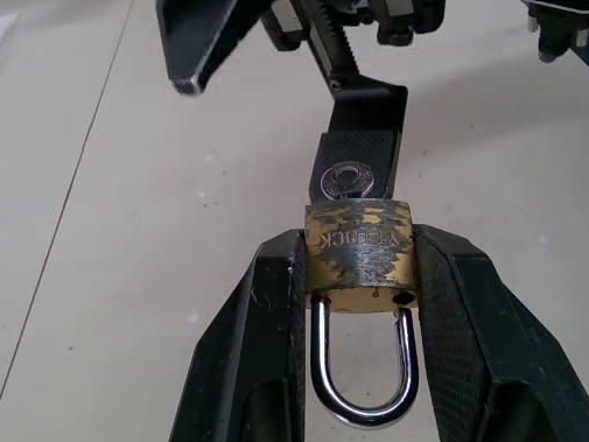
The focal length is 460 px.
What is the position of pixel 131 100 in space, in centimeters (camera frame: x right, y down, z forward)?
(-13.9, -10.3, 39.6)

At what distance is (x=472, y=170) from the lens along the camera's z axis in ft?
0.883

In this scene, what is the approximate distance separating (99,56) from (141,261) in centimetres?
28.4

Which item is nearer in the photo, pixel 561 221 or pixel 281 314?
pixel 281 314

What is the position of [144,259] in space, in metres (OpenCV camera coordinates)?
(-0.088, 0.023, 0.276)

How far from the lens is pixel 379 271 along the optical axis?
0.295 feet

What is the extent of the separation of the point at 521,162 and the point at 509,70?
96 millimetres

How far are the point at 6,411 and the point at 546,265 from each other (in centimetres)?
27.3

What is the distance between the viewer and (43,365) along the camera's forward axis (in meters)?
0.244

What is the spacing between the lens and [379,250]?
0.092 meters

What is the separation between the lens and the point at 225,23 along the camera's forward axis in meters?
0.068

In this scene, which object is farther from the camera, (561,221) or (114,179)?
(114,179)

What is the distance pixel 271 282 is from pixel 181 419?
0.024 metres

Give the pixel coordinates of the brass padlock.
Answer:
[358, 253]

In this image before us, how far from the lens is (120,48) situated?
46.5 cm

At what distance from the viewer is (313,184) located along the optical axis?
12.0 cm

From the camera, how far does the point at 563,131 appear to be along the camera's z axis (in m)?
0.277

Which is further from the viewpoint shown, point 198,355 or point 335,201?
point 335,201
